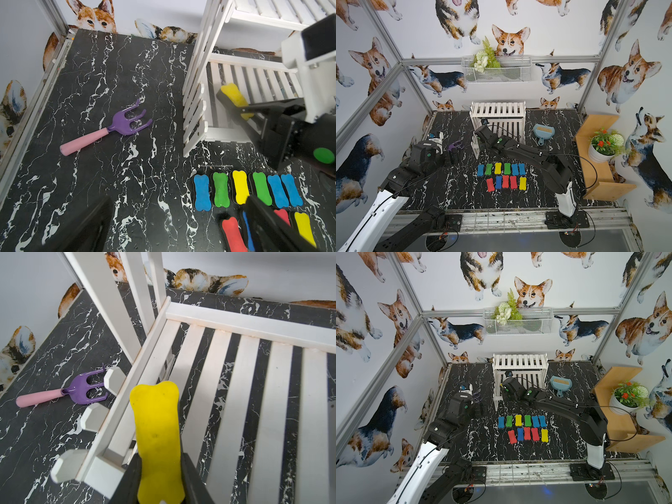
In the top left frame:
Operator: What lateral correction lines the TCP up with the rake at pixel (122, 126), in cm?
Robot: 14.7 to the left
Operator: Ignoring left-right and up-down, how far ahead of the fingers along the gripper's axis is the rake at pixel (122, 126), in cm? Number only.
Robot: 26.0
